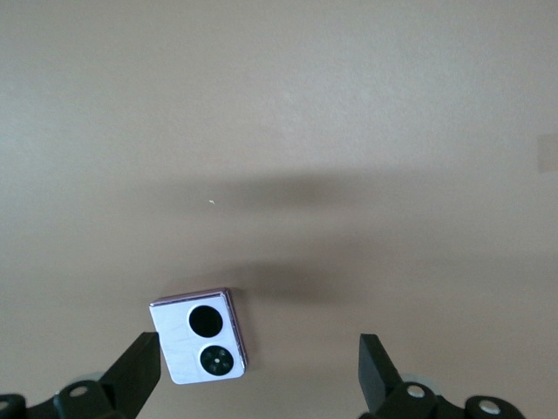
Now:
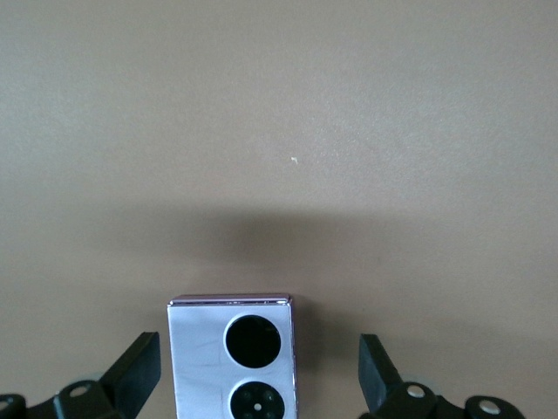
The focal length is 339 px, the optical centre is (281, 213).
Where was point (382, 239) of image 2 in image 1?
[277, 244]
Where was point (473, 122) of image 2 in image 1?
[321, 161]
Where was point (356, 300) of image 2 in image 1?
[269, 285]
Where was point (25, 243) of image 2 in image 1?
[52, 280]
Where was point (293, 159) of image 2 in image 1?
[211, 201]
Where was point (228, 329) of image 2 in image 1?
[189, 316]
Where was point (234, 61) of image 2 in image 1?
[160, 143]
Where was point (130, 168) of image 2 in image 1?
[109, 223]
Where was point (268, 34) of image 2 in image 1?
[178, 122]
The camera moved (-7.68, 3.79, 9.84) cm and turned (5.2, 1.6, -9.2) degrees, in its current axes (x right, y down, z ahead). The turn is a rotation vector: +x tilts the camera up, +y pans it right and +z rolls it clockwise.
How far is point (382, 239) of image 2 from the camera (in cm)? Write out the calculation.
Match in image 1: (277, 244)
Lens distortion: small
With the camera's turn undone = (277, 244) rotated by (-5.2, -1.6, 9.2) degrees = (260, 273)
Shift in x = 260 - 382 = -122 px
Pixels from centre = 260 - 281 = -21 px
Depth = (focal length × move right - pixels from centre × move ahead) / shift = (339 × (-7.68) - (-21) × 9.84) / (-122) = (-2603.52 - (-206.64)) / (-122) = -2396.88 / (-122) = 19.6 cm
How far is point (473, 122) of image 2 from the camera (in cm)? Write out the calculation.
Match in image 1: (321, 161)
Lens distortion: small
With the camera's turn undone = (321, 161) rotated by (-5.2, -1.6, 9.2) degrees = (316, 198)
Shift in x = 316 - 473 = -157 px
Pixels from centre = 316 - 281 = 35 px
Depth = (focal length × move right - pixels from centre × move ahead) / shift = (339 × (-7.68) - 35 × 9.84) / (-157) = (-2603.52 - 344.4) / (-157) = -2947.92 / (-157) = 18.8 cm
